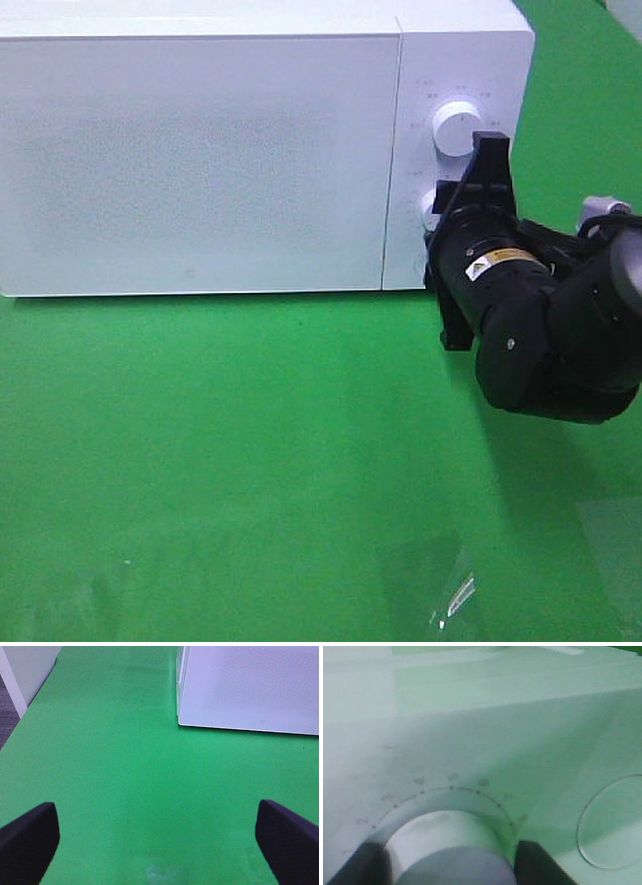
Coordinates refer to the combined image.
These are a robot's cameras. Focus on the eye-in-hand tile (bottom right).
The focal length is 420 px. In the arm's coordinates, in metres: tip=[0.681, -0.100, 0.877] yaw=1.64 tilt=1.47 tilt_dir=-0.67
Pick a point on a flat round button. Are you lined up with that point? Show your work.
Flat round button: at (626, 823)
Spot straight below the gripper: (444, 880)
Offset right in the picture ~ -0.009 m (measured in the arm's xy plane; from this camera angle, the point appears right of the landing spot)
Offset up in the picture ~ -0.004 m
Picture right, in the arm's axes = (cos(yaw), sin(yaw)) = (cos(1.64), sin(1.64)) = (-0.069, 0.998)
Picture up, in the arm's axes = (-sin(yaw), cos(yaw)) = (-0.998, -0.069)
Move = offset right * picture right + offset up * picture up = -0.009 * (-0.069, 0.998) + (-0.004) * (-0.998, -0.069) = (0.005, -0.009) m
Goal = tip + move = (0.681, -0.100) + (0.005, -0.009) = (0.686, -0.109) m
Length of the move = sqrt(0.005**2 + (-0.009)**2) = 0.010 m
Lined up (within 0.02 m)? 0.010 < 0.02, so yes
